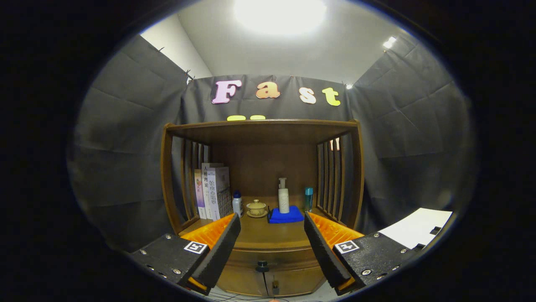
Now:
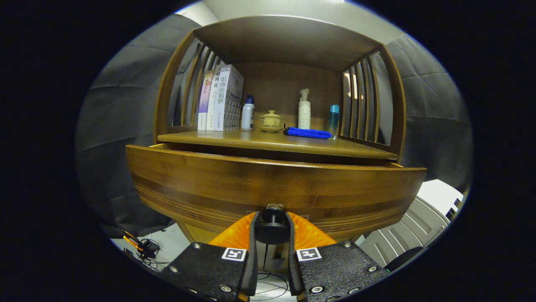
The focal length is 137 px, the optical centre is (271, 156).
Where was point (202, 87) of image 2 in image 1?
[195, 184]
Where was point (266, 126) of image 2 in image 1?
[253, 214]
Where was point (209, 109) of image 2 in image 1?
[205, 204]
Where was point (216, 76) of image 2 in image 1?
[204, 176]
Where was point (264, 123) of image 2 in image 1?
[251, 212]
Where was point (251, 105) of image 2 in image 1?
[239, 199]
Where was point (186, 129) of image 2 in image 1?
[193, 221]
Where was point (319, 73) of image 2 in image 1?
[296, 149]
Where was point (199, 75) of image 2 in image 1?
[190, 177]
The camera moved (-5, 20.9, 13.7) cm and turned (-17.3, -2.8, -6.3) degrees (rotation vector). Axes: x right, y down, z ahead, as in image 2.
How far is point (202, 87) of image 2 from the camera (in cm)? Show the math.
Match in image 1: (195, 184)
Lens distortion: too large to triangulate
Depth ~ 35.0 cm
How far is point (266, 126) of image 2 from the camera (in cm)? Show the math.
Match in image 1: (253, 214)
Lens distortion: too large to triangulate
Depth ~ 43.7 cm
